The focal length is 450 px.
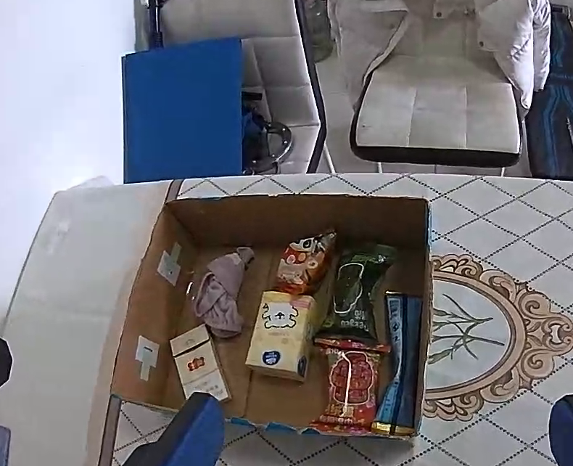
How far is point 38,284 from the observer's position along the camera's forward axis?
73.3 cm

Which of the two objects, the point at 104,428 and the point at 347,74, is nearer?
the point at 104,428

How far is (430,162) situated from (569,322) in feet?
2.200

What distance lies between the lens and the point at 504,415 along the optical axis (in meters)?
0.423

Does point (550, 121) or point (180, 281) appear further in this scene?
point (550, 121)

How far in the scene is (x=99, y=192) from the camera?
2.641 feet

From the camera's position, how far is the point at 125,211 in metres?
0.752

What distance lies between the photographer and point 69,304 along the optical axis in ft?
2.240

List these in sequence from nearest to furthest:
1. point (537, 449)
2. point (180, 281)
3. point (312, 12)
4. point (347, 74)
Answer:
1. point (537, 449)
2. point (180, 281)
3. point (347, 74)
4. point (312, 12)

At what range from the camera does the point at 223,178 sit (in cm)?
72.3

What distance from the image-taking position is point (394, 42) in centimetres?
116.1

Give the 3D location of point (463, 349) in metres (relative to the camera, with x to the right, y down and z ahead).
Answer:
(0.204, 0.136, 0.477)

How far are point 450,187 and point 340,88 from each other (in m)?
1.306

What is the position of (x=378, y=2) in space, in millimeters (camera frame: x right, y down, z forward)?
(218, -629, 1078)

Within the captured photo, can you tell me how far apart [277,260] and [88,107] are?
64.5 cm

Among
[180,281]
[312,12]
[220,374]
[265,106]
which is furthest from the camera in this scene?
[312,12]

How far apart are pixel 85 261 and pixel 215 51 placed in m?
0.570

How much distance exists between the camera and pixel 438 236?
1.855 ft

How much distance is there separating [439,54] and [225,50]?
2.064 ft

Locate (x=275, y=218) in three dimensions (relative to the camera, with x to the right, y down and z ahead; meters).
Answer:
(-0.013, -0.018, 0.552)

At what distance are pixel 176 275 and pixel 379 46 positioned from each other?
939mm

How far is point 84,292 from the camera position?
68.6cm

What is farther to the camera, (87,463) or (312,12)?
(312,12)
